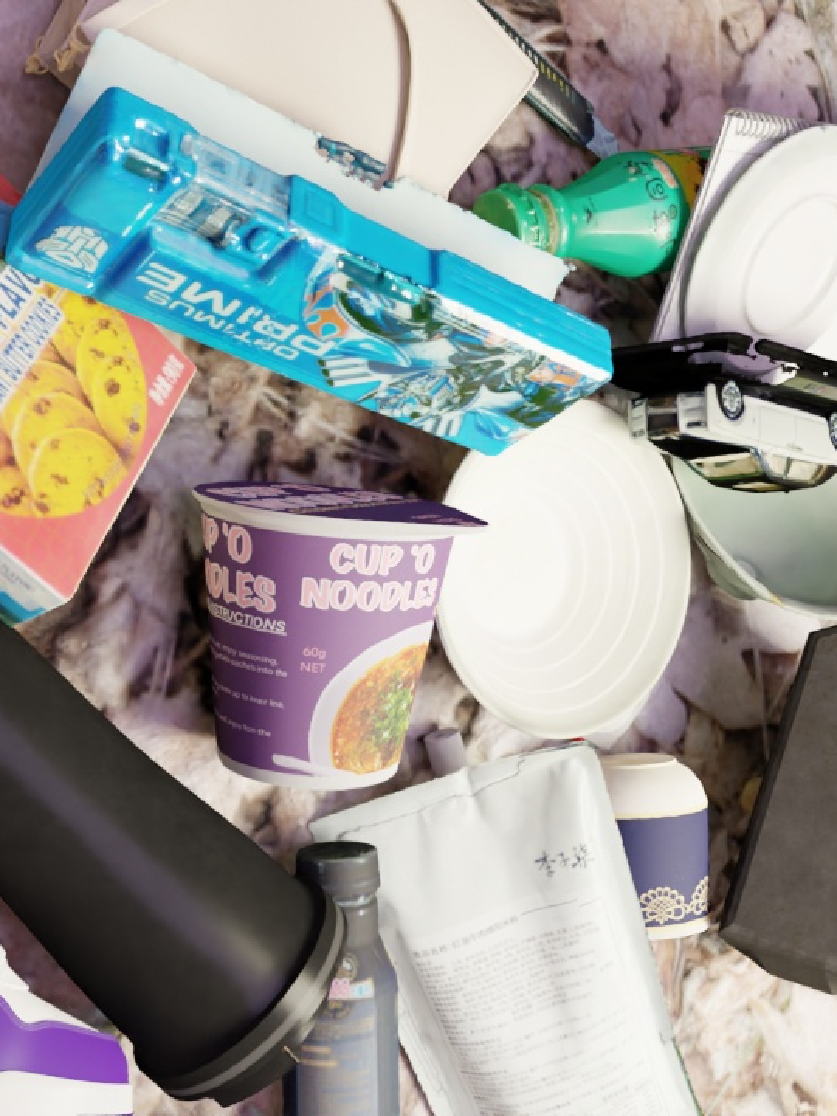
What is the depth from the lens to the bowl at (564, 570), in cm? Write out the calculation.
Opposite edges: (585, 400), (585, 739)
Real size parallel to the image plane ≈ 18.0 cm
Size in pixels = 739 - 400 = 339 px
Focal length ≈ 1420 px
Distance = focal length × real size / size in pixels = 1420 × 18.0 / 339 = 75.4 cm
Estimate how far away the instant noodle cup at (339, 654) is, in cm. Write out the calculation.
Opposite edges: (339, 487), (339, 790)
Real size parallel to the image plane ≈ 13.6 cm
Size in pixels = 790 - 487 = 303 px
Distance = focal length × real size / size in pixels = 1420 × 13.6 / 303 = 63.7 cm
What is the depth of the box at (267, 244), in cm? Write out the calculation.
Opposite edges: (57, 122), (599, 390)
Real size parallel to the image plane ≈ 25.7 cm
Size in pixels = √((599 - 57)² + (390 - 122)²) = 605 px
Distance = focal length × real size / size in pixels = 1420 × 25.7 / 605 = 60.3 cm
